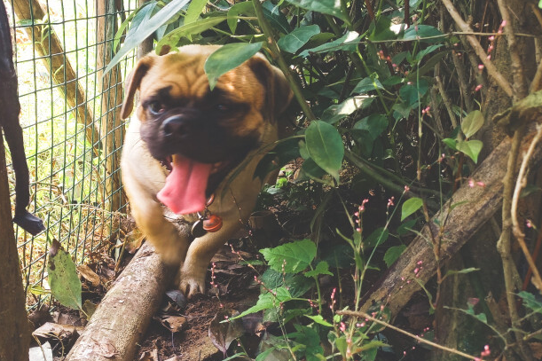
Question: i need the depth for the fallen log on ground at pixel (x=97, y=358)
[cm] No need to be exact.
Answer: 99

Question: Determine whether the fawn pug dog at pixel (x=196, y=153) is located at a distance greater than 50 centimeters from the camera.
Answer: yes

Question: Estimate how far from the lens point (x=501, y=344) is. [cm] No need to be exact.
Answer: 84

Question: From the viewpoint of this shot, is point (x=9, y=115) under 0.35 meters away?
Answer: no

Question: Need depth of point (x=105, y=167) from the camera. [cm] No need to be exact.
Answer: 152

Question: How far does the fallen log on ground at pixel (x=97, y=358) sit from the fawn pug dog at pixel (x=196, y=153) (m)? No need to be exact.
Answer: 0.30

